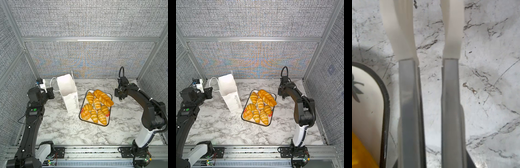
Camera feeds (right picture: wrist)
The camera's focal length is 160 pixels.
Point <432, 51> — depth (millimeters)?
179 millimeters from the camera.

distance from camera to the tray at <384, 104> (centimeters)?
Estimated at 17.0 centimeters.

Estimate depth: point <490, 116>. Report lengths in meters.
Looks like 0.190 meters.

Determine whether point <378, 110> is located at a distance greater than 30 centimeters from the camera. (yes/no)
No.

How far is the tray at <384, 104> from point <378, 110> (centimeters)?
Around 1.8 centimeters.

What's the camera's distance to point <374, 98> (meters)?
It's 0.182 meters away.

